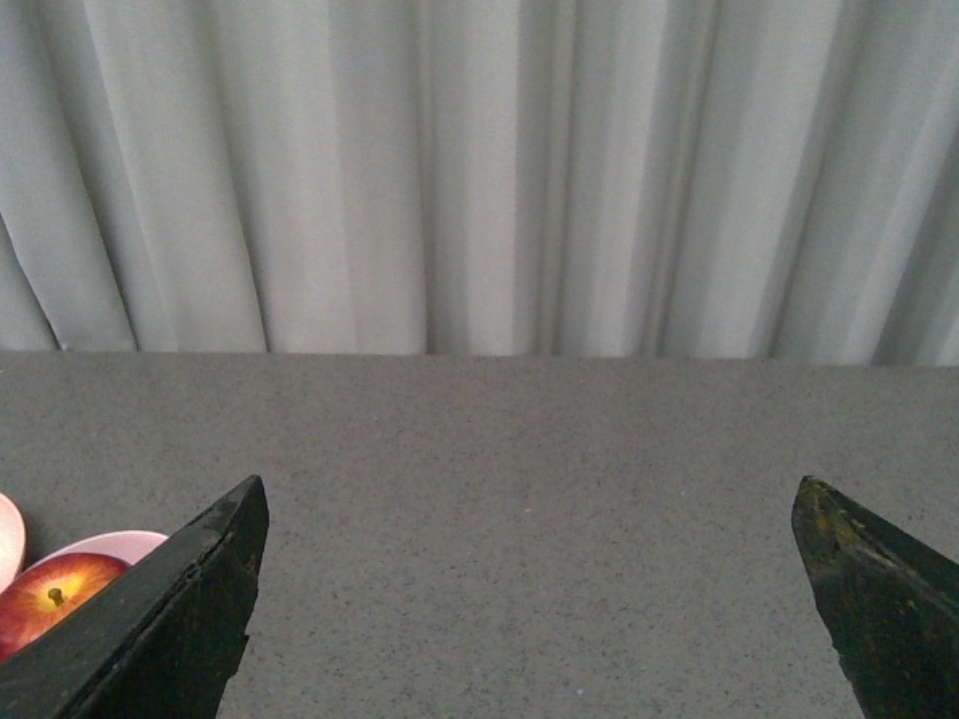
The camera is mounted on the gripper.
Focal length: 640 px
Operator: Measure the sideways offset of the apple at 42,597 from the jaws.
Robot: left by 0.241 m
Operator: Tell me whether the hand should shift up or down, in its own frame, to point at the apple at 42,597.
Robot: down
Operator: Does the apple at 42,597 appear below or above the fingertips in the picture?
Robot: below
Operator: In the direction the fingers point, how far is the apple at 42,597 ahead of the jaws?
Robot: 0.157 m
